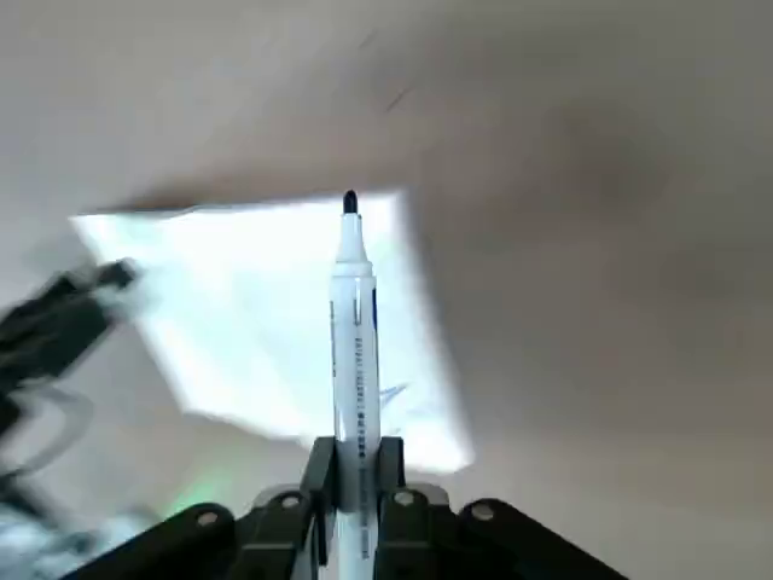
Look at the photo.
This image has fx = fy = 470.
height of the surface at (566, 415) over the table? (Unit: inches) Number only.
0.0
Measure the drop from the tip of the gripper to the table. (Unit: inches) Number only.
4.9
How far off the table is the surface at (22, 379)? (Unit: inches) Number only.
4.6
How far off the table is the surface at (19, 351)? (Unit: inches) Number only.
4.3
